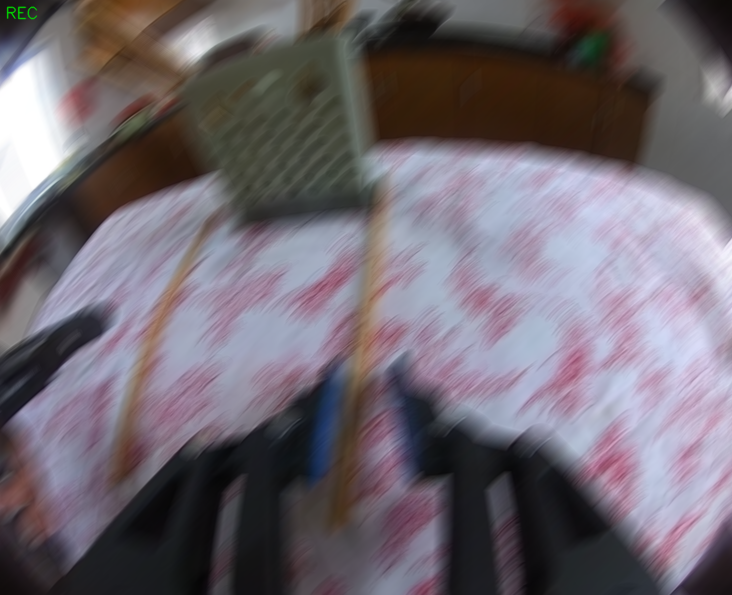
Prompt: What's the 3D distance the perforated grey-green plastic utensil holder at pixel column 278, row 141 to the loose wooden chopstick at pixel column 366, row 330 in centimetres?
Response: 14.4 cm

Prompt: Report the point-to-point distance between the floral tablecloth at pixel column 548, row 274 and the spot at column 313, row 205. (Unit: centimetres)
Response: 18.1 cm

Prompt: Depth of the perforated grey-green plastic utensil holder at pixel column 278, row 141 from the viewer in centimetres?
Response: 17.1 cm

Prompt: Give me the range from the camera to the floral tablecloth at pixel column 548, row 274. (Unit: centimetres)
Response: 15.6 cm

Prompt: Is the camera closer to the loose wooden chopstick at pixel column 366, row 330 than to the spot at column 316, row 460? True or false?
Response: False

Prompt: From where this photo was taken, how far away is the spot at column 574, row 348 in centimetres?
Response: 12.0 cm

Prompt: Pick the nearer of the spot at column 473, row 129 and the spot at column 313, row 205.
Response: The spot at column 313, row 205

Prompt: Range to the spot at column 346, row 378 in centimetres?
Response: 13.3 cm

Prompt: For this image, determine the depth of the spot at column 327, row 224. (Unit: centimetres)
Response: 21.6 cm

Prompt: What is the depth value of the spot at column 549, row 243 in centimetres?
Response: 17.3 cm

